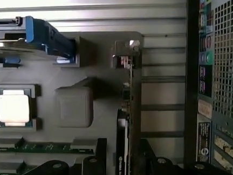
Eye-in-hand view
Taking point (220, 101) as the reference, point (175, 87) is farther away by 8 cm.
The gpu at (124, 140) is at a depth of 22 cm.
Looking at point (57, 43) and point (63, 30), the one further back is point (63, 30).
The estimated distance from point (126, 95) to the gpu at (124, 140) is 5 cm.
